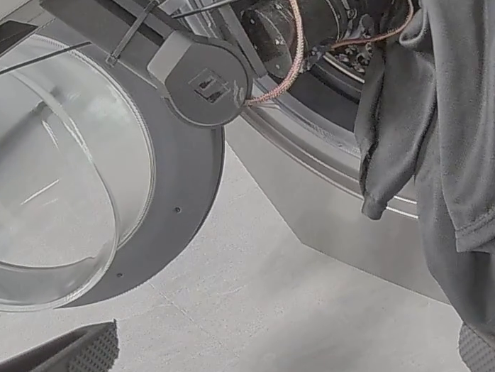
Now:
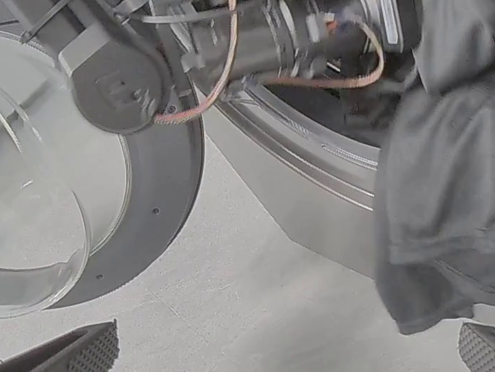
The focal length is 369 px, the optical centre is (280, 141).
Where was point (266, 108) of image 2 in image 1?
[285, 111]
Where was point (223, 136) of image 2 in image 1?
[241, 140]
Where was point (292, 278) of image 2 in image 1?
[303, 280]
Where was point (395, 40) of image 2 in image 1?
moved
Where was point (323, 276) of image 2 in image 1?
[333, 278]
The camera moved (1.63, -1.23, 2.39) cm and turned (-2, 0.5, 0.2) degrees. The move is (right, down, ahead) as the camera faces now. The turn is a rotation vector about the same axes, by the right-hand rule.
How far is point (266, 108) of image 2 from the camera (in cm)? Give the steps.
Match in image 1: (285, 111)
Lens distortion: small
With the camera's turn undone = (285, 111) rotated by (2, -0.5, -0.2) degrees = (282, 98)
Shift in x = 282 - 266 = 16 px
Pixels from centre = 282 - 280 = 2 px
Depth = (focal length × move right - pixels from centre × move ahead) / shift = (369 × 1.63 - 2 × 2.39) / 16 = (601.47 - 4.78) / 16 = 596.69 / 16 = 37.3 cm
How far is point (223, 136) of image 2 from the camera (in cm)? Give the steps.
Match in image 1: (241, 140)
Lens distortion: small
With the camera's turn undone = (241, 140) rotated by (2, -0.5, -0.2) degrees = (238, 127)
Shift in x = 238 - 223 = 15 px
Pixels from centre = 238 - 280 = -42 px
Depth = (focal length × move right - pixels from centre × move ahead) / shift = (369 × 1.63 - (-42) × 2.39) / 15 = (601.47 - (-100.38)) / 15 = 701.85 / 15 = 46.8 cm
